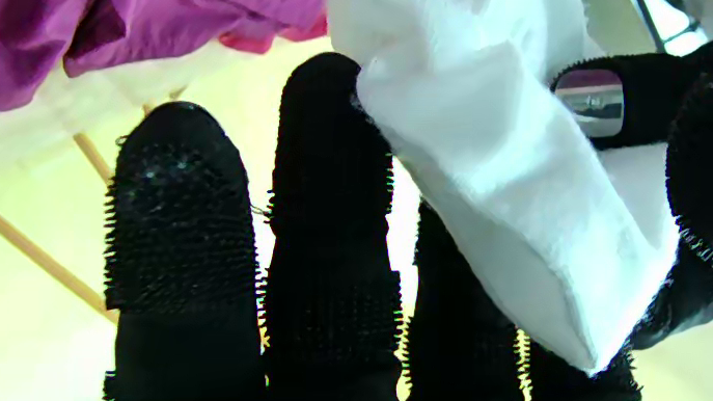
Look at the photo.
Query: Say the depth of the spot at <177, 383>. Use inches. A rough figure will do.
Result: That's 3 inches.
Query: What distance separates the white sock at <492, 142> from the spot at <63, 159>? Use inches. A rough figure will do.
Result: Close to 22 inches.
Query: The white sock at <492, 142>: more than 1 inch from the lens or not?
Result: yes
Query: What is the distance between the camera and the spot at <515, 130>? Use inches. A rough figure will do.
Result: Its depth is about 3 inches.
